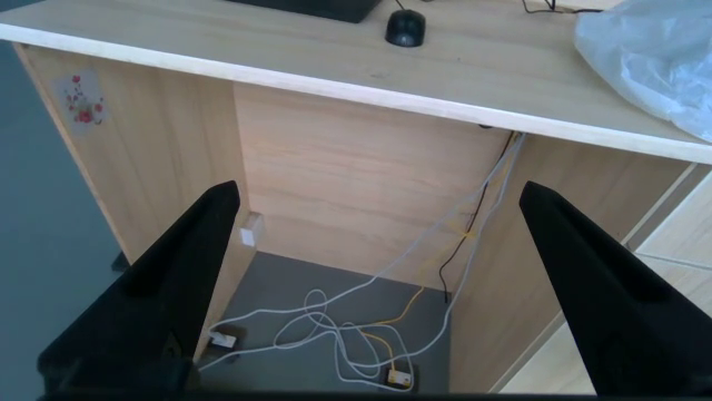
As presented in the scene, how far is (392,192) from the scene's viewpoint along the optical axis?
1.13 meters

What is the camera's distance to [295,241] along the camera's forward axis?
1.36 m

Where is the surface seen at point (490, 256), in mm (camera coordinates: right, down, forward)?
(365, 133, 1029)

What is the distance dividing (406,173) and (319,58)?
2.370ft

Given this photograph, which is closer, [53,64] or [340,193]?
[53,64]

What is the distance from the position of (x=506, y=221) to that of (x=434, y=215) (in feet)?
0.84

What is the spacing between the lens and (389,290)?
1.38 metres

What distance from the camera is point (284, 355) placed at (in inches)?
47.88

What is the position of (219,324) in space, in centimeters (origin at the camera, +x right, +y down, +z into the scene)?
(-47.9, 39.8, 126.8)

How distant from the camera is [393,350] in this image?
124.1 centimetres

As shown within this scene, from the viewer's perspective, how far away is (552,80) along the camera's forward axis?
399 millimetres

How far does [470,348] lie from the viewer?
1056 millimetres

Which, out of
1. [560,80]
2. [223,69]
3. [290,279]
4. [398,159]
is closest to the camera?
[223,69]

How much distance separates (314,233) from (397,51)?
37.61 inches

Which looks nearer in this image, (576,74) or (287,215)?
(576,74)

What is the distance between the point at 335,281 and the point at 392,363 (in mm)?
358

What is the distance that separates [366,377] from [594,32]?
3.558 ft

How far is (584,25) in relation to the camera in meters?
0.48

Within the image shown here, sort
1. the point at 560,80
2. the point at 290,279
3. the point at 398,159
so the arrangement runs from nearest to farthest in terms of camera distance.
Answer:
the point at 560,80
the point at 398,159
the point at 290,279

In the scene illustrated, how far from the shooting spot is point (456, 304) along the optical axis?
127.7cm

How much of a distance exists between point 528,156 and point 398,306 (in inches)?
28.04

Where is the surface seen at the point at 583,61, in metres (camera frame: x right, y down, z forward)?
(0.277, -0.182, 0.454)

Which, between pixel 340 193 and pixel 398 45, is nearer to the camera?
pixel 398 45
